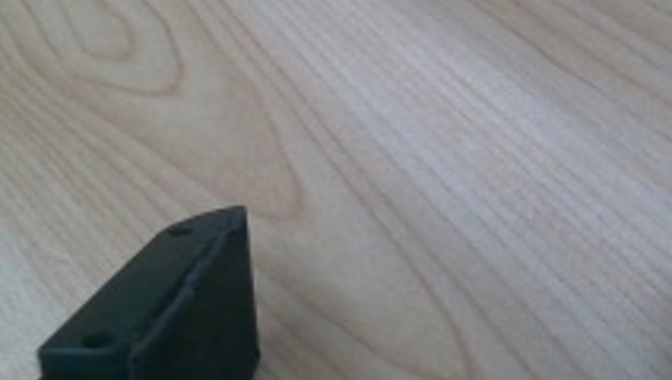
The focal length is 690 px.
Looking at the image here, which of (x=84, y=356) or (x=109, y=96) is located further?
(x=109, y=96)

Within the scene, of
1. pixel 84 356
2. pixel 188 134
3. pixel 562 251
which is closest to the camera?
pixel 84 356

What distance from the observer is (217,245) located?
0.261ft

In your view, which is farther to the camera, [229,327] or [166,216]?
[166,216]

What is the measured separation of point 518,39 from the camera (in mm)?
130

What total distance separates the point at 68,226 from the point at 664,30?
114 mm

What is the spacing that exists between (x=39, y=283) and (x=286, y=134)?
4.6 cm

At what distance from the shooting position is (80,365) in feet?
0.201

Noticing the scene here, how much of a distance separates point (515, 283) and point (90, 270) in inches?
2.66

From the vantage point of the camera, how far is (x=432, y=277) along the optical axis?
0.108 meters

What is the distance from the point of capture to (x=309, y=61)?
0.437 feet

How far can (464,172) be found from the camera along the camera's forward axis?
117 millimetres

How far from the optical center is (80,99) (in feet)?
0.442

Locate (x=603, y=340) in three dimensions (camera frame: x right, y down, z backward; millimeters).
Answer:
(41, 23, -99)

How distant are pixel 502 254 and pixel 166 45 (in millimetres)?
77

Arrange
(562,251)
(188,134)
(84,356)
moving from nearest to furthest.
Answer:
(84,356)
(562,251)
(188,134)

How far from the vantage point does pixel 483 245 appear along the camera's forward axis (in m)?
0.110

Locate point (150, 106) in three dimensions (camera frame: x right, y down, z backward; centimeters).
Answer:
(-3.3, -1.5, -13.2)

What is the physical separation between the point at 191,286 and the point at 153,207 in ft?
0.167

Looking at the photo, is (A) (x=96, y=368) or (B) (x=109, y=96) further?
(B) (x=109, y=96)

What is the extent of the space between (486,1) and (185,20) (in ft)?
0.197

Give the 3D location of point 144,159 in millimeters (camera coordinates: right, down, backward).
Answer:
(-33, -5, -126)

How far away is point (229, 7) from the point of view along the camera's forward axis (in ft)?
0.469
